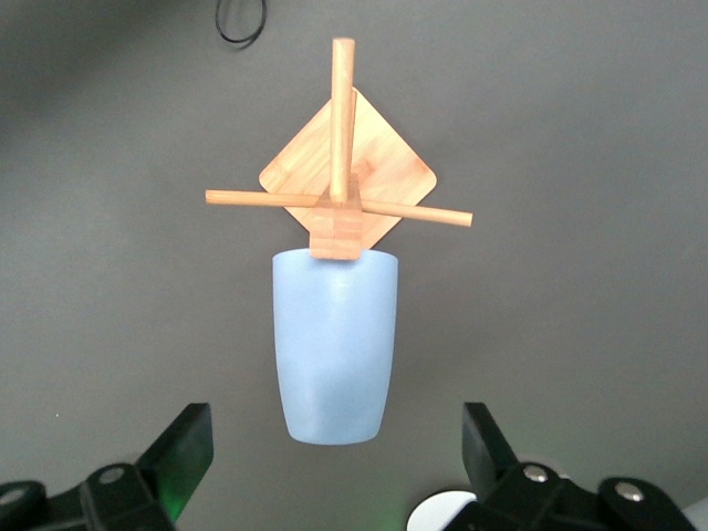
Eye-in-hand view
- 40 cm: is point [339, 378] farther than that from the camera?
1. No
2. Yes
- 1.
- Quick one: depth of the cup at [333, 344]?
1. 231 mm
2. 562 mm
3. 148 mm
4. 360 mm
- 1.
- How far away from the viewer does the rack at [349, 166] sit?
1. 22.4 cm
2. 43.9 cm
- 1.
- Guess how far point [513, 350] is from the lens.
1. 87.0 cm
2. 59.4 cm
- 2.
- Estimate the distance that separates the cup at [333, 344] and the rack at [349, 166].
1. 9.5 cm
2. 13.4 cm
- 1.
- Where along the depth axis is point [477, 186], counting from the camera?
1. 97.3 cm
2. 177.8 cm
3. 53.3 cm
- 3.
